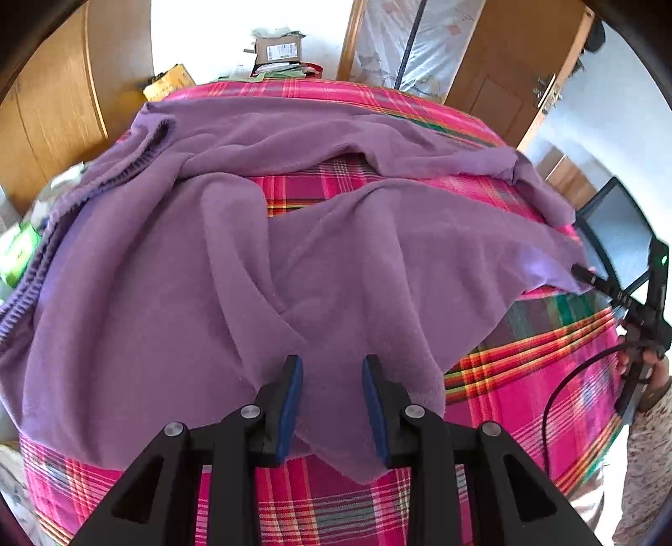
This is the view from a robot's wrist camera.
How much farther off is the surface at (363, 470) than the surface at (439, 434) (centimetres)? Leave out the unit. 4.6
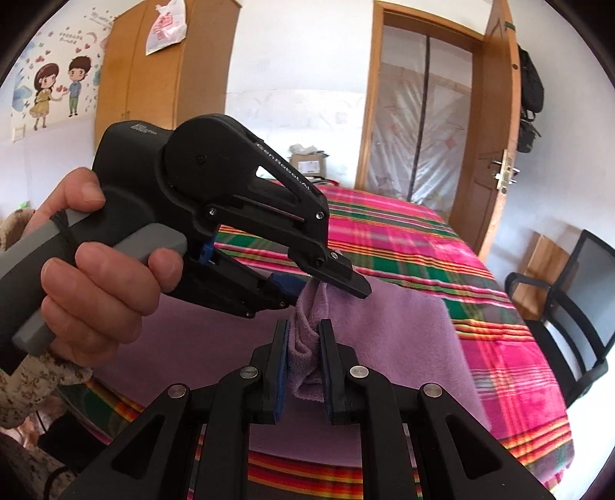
How much farther off is the surface at (472, 114) than the surface at (486, 178) (centimetres)? Leave out the unit. 32.7
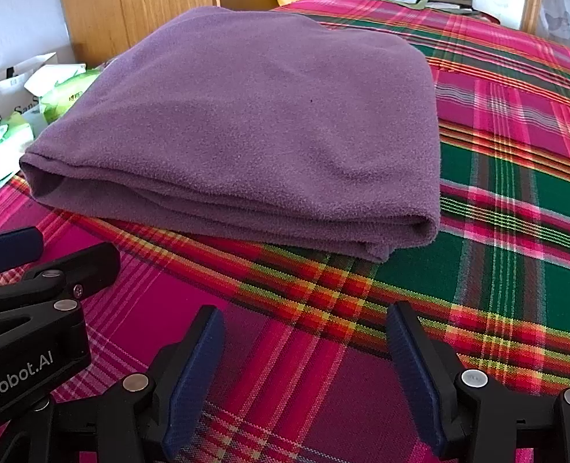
How much farther off is the surface at (301, 64) than the surface at (225, 404) (centimetres)? Leave out the unit. 8.6
